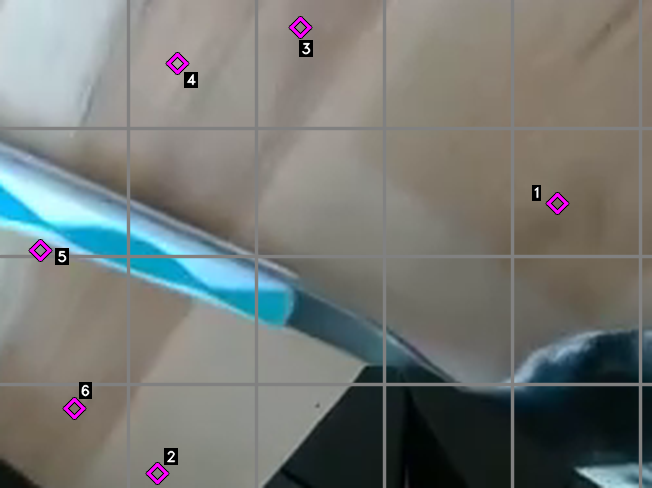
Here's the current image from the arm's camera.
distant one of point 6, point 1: Point 6.
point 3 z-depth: 9.5 centimeters.
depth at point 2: 13.7 centimeters.
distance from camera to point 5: 12.2 centimeters.
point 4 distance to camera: 10.1 centimeters.
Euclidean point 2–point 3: 7.9 centimeters.
